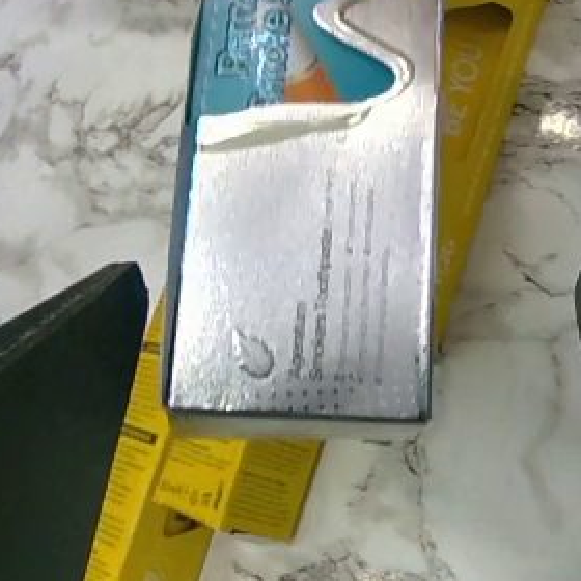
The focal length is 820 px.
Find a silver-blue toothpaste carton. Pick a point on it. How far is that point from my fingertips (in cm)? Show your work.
Where the fingertips would meet: at (356, 282), depth ≈ 14.9 cm
Silver-blue toothpaste carton: at (308, 175), depth ≈ 15.0 cm
Forward = object depth − fingertip depth = 15.0 − 14.9 = 0.1 cm
Right of the fingertips ≈ -0.9 cm
Down from the fingertips ≈ -2.0 cm
Straight-line distance = √(forward² + right² + down²) = √(0.1² + (-0.9)² + (-2.0)²) = 2.2 cm
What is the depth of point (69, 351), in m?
0.116
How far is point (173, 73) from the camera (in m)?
0.454
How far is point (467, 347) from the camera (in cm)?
27.0
